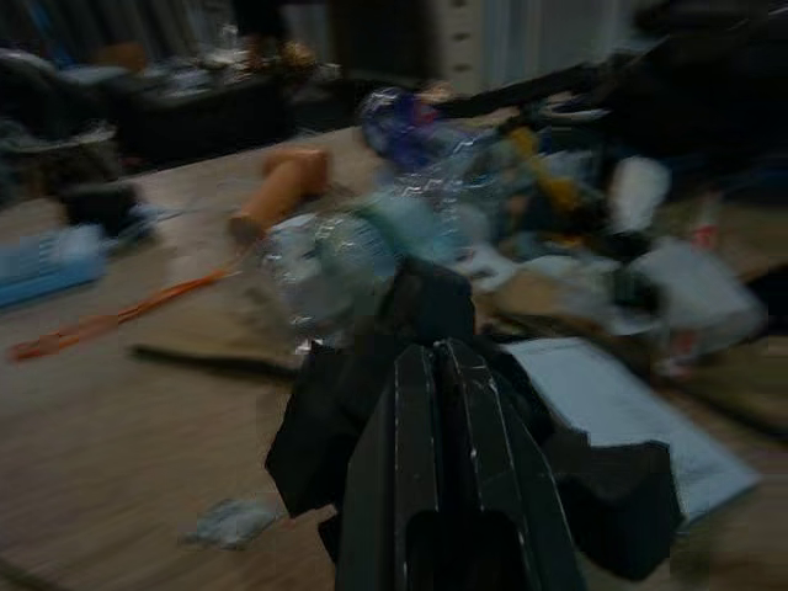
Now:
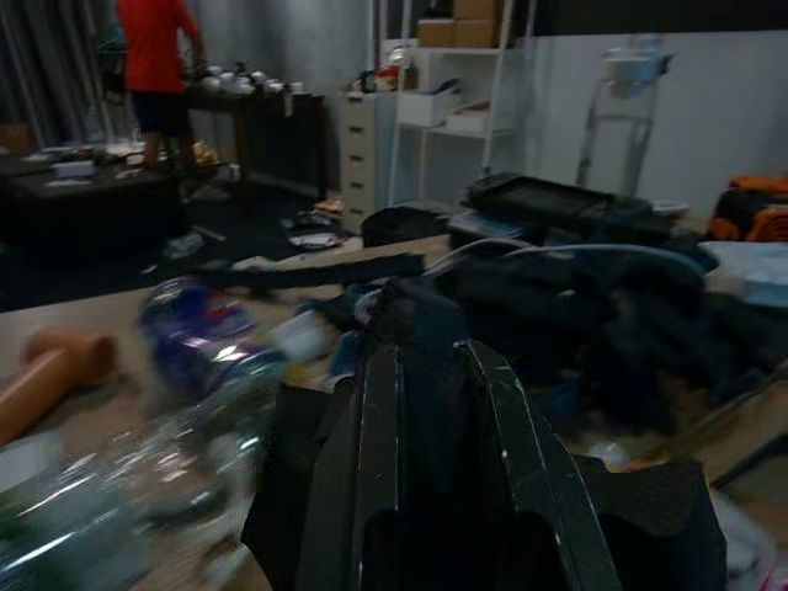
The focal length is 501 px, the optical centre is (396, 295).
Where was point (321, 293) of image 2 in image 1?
[496, 118]
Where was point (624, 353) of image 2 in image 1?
out of view
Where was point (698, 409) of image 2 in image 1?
out of view
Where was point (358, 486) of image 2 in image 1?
on the gripper
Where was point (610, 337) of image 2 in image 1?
out of view
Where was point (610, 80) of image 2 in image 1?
out of view
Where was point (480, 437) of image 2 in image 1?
on the gripper
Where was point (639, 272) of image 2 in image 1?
out of view
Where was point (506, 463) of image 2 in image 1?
on the gripper
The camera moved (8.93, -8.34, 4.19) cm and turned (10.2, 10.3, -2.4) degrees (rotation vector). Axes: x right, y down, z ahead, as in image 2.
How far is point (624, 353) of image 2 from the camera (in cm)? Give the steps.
In image 1: out of view, so can't triangulate
Depth by eye ≈ 30.7 cm
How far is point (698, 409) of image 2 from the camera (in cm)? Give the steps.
In image 1: out of view, so can't triangulate
Depth by eye ≈ 33.7 cm
